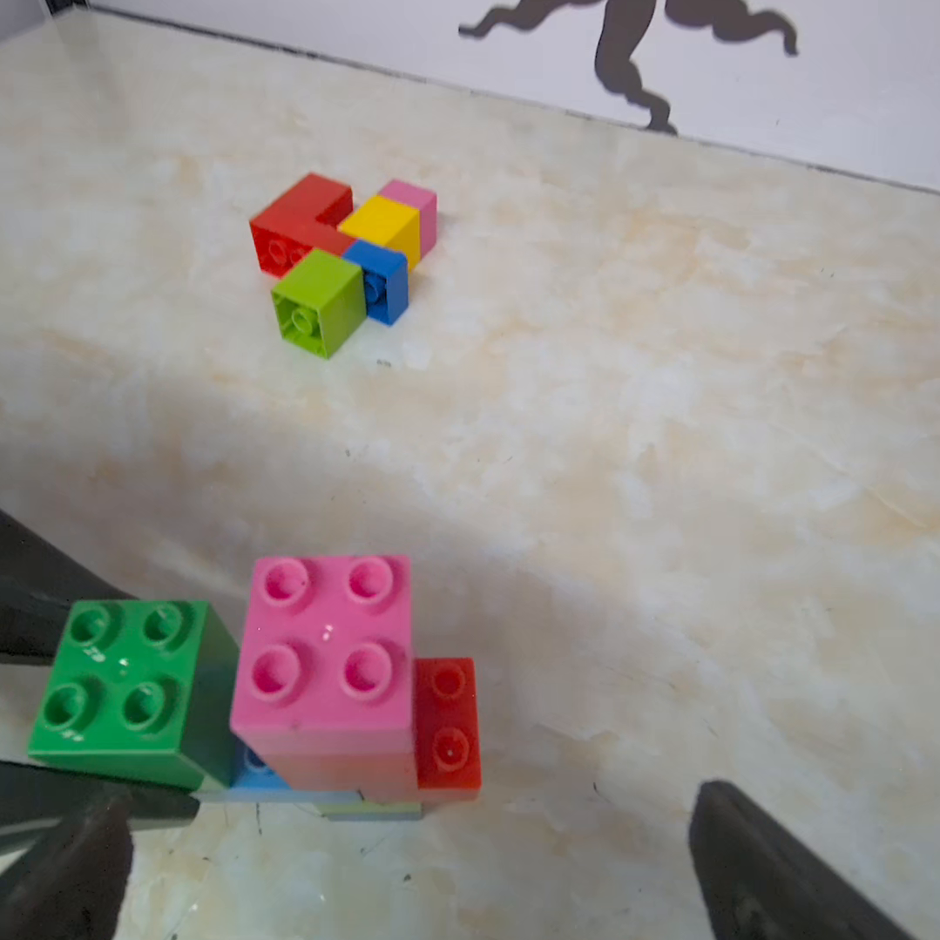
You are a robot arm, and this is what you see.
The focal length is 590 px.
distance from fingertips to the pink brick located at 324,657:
31 mm.
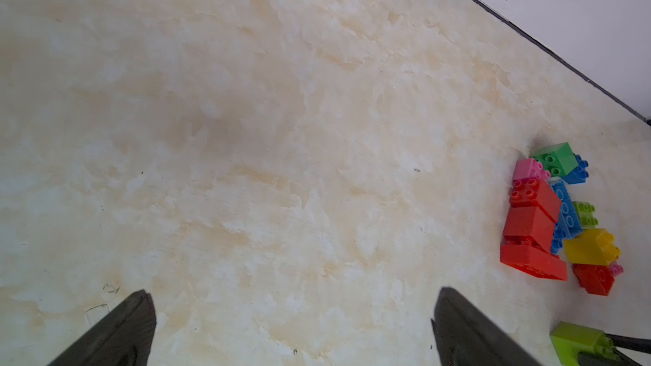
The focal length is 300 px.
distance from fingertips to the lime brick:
413 mm.
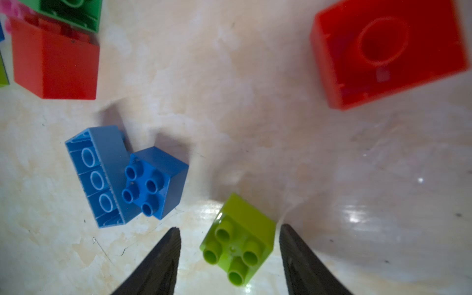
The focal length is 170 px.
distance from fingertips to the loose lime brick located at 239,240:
7 mm.
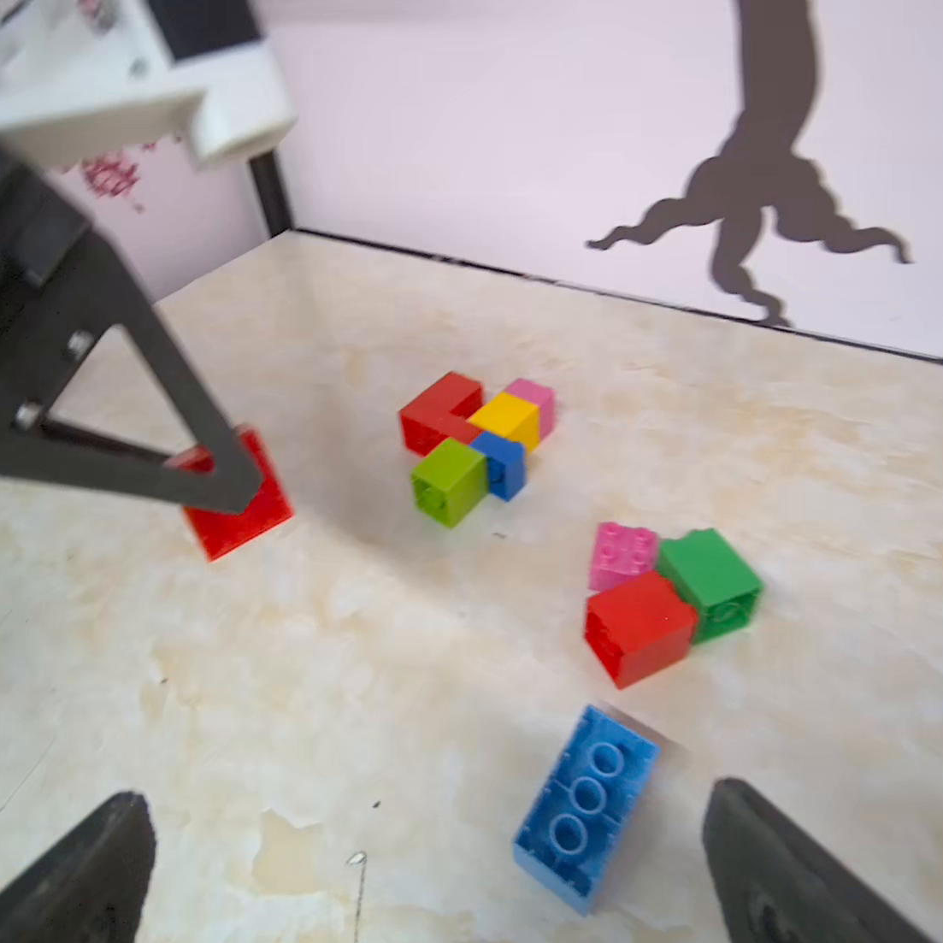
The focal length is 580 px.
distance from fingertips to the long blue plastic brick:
167 mm.
